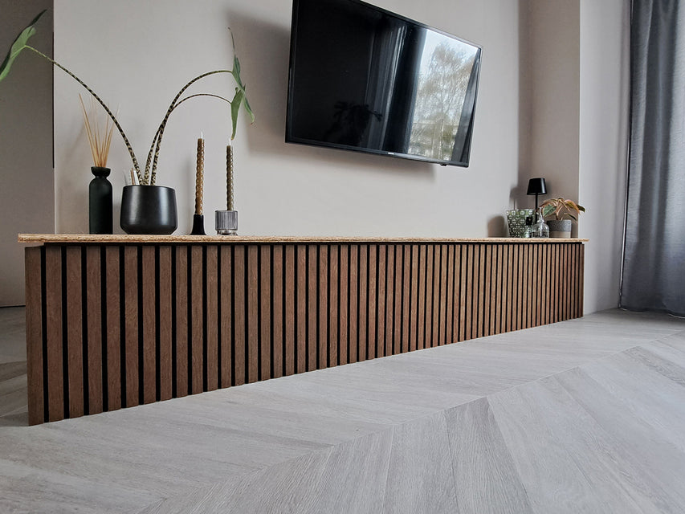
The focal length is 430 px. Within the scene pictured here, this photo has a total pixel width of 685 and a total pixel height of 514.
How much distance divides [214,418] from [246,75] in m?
1.34

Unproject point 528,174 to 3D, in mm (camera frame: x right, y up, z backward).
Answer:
(1207, 536, -2858)

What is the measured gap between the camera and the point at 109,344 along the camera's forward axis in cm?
108

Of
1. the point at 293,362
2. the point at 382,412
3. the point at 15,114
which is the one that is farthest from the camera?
the point at 15,114

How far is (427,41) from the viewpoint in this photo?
2121mm

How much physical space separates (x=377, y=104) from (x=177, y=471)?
1.69 m

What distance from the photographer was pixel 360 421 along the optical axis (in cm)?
101

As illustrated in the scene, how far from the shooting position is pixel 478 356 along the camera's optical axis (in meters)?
1.66

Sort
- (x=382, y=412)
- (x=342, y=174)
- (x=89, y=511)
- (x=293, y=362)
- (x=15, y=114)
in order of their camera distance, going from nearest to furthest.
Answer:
(x=89, y=511) → (x=382, y=412) → (x=293, y=362) → (x=342, y=174) → (x=15, y=114)

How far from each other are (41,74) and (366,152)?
2440 mm

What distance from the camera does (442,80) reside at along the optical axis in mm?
2218

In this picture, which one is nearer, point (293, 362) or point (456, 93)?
point (293, 362)

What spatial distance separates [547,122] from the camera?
279cm

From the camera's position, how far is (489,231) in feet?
8.58

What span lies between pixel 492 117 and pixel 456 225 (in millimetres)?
742

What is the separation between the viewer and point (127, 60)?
145 centimetres

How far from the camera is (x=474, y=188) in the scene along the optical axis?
2550mm

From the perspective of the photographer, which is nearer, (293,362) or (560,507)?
(560,507)

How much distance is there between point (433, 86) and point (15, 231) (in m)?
2.81

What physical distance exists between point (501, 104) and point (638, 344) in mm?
1580

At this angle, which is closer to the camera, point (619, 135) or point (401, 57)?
point (401, 57)

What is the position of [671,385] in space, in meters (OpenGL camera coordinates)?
(0.98, -0.38, -1.33)

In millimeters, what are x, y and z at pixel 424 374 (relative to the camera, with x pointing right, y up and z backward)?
(264, -383, -1412)
